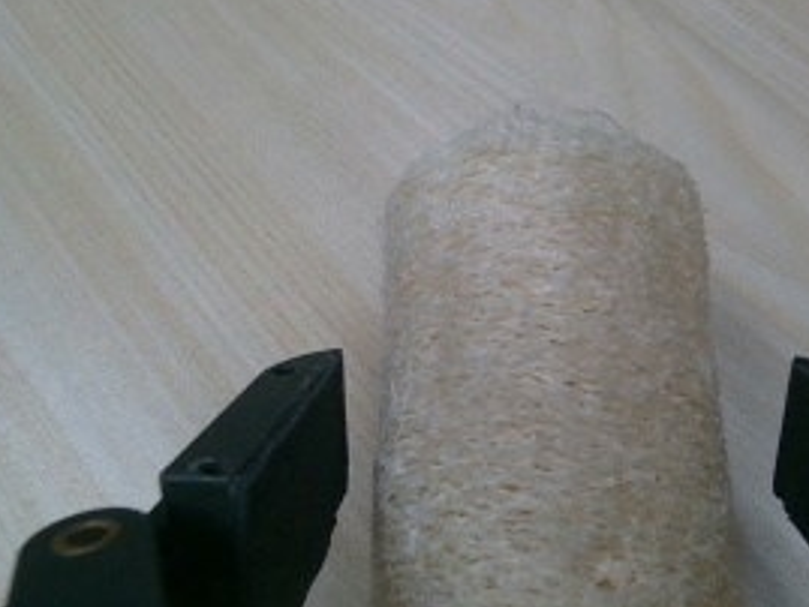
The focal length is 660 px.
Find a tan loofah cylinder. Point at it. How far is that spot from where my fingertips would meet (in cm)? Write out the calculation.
Where the fingertips would meet: pixel (550, 383), depth ≈ 11.2 cm
Tan loofah cylinder: pixel (557, 590), depth ≈ 6.9 cm
Ahead = object depth - fingertip depth = 6.9 - 11.2 = -4.3 cm
Right of the fingertips ≈ -0.3 cm
Down from the fingertips ≈ 1.9 cm
Distance = √(ahead² + right² + down²) = √((-4.3)² + (-0.3)² + 1.9²) = 4.7 cm
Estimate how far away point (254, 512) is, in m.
0.064
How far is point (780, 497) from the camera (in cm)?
11.1
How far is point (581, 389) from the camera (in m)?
0.076
